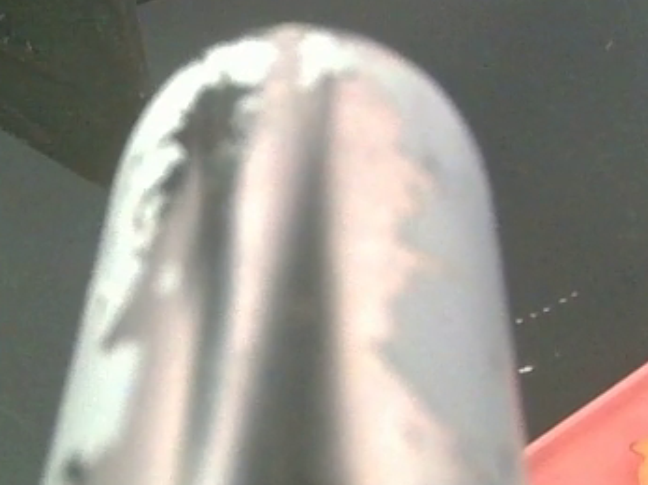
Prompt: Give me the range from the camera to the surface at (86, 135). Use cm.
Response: That's 11.4 cm.

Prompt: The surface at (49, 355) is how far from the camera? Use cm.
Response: I'd estimate 29.4 cm.

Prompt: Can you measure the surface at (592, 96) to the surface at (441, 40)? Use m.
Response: Looks like 0.080 m.

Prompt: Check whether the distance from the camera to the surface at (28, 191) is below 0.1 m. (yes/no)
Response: No

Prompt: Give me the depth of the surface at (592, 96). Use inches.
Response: The surface at (592, 96) sits about 15.6 in away.

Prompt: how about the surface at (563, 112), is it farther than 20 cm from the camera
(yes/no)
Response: Yes

